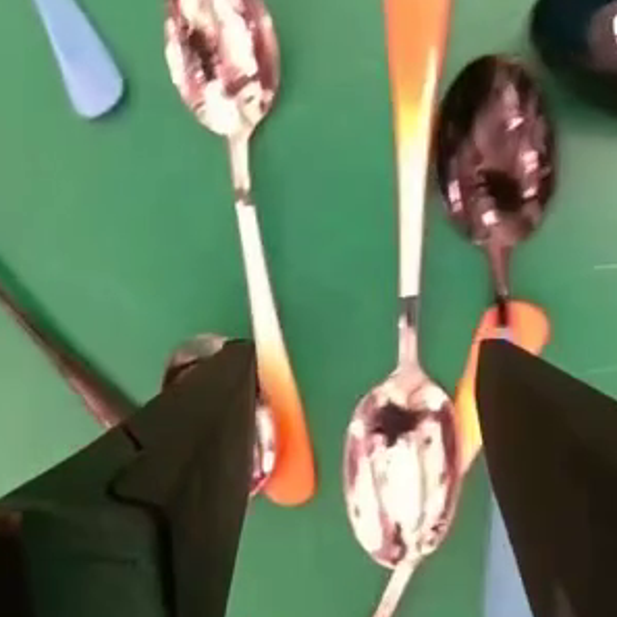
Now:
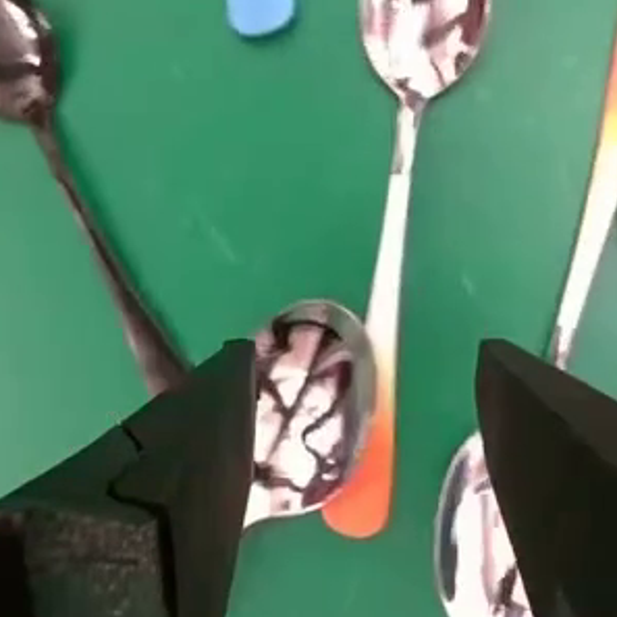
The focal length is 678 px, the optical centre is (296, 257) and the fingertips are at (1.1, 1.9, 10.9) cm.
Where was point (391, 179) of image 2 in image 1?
[238, 209]
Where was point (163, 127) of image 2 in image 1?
[49, 213]
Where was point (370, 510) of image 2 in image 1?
[298, 482]
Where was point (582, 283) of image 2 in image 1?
[413, 256]
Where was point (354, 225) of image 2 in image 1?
[220, 255]
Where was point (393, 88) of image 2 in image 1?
[217, 131]
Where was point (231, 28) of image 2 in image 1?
[79, 115]
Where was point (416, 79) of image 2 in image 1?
[229, 124]
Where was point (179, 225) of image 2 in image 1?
[87, 292]
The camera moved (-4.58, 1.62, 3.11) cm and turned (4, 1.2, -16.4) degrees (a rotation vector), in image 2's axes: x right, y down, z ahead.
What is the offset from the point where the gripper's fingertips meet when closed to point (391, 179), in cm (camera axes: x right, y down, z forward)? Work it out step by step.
Same point in image 1: (238, 209)
Lens distortion: small
Corrected for the turn = (238, 209) rotated by (-4, -1.2, 16.4) degrees = (233, 239)
Disparity in x = 233 - 391 = -158 px
Pixels from centre = 233 - 296 = -63 px
Depth = (focal length * move right - pixels from centre * move ahead) / disparity = (678 * (-4.58) - (-63) * 3.11) / (-158) = (-3105.24 - (-195.93)) / (-158) = -2909.31 / (-158) = 18.4 cm
Right of the camera = (x - centre x) * depth / focal length = (391 - 296) * 18.4 / 678 = 2.6 cm
Down from the camera = (y - centre y) * depth / focal length = (179 - 257) * 18.4 / 678 = -2.1 cm
From the fingertips = (right, down, depth) - fingertips = (2.6, -2.1, 18.4) - (1.1, 1.9, 10.9) = (1.5, -4.0, 7.5) cm
Would closing now pinch that exact spot? no
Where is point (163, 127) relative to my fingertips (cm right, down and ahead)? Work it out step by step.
Same point in image 1: (49, 213)
Lens distortion: small
Corrected for the turn = (49, 213) rotated by (-4, -1.2, 16.4) degrees = (50, 190)
Disparity in x = 50 - 163 = -113 px
Pixels from centre = 50 - 296 = -246 px
Depth = (focal length * move right - pixels from centre * move ahead) / disparity = (678 * (-4.58) - (-246) * 3.11) / (-113) = (-3105.24 - (-765.06)) / (-113) = -2340.18 / (-113) = 20.7 cm
Right of the camera = (x - centre x) * depth / focal length = (163 - 296) * 20.7 / 678 = -4.1 cm
Down from the camera = (y - centre y) * depth / focal length = (127 - 257) * 20.7 / 678 = -4.0 cm
From the fingertips = (right, down, depth) - fingertips = (-4.1, -4.0, 20.7) - (1.1, 1.9, 10.9) = (-5.2, -5.9, 9.8) cm
Would closing now pinch that exact spot? no
